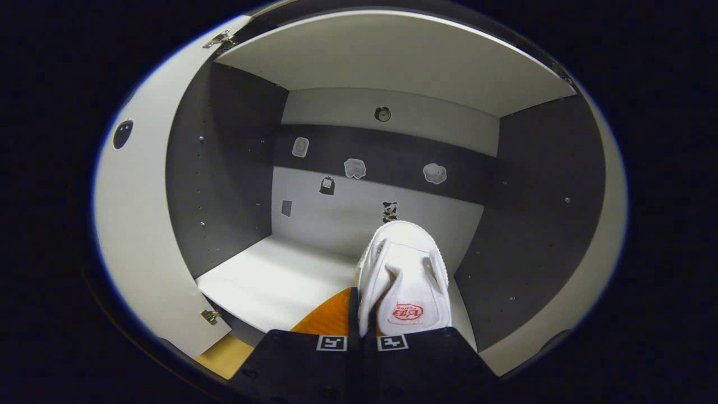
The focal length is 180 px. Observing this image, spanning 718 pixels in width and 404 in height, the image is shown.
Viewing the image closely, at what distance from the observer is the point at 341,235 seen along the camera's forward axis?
41.1 centimetres

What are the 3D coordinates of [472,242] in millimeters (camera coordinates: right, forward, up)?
(254, 336, -90)

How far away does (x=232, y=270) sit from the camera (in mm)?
263

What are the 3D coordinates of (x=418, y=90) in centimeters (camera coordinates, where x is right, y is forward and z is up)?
(12.0, 27.2, 26.4)

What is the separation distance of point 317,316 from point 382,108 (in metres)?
0.387

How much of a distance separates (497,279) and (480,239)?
0.400ft

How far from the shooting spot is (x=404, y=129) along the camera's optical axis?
1.047 feet

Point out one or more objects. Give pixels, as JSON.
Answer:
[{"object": "white sneaker", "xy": [404, 269]}]

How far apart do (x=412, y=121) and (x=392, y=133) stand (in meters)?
0.051

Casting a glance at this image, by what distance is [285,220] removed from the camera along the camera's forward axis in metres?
0.434

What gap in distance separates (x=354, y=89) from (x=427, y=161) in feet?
0.786

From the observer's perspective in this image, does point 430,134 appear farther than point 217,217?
Yes

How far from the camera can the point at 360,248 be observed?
409mm

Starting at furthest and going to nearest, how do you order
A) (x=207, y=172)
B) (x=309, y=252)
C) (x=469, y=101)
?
(x=309, y=252)
(x=469, y=101)
(x=207, y=172)

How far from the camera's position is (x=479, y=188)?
12.27 inches

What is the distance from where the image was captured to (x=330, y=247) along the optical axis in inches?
16.77

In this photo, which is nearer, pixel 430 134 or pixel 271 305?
pixel 271 305

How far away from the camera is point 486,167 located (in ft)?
0.972
